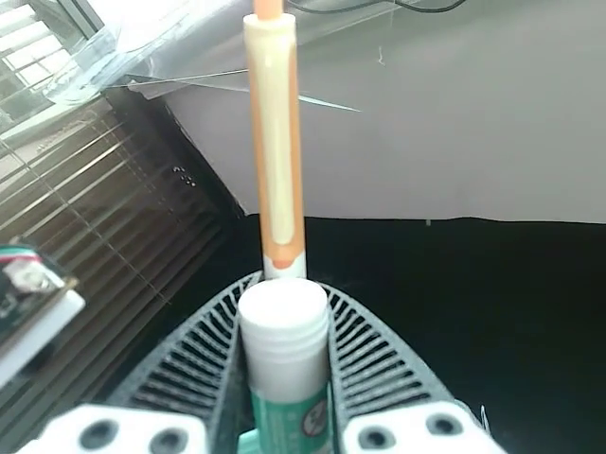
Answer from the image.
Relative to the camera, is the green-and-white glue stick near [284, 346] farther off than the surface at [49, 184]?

no

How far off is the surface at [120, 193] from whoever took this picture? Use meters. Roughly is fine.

0.60 m

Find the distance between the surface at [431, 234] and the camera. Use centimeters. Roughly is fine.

49 cm

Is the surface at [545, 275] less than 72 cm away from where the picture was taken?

yes

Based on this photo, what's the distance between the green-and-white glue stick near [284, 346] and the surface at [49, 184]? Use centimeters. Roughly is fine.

55 cm

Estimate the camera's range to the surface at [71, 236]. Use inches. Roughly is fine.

22 in

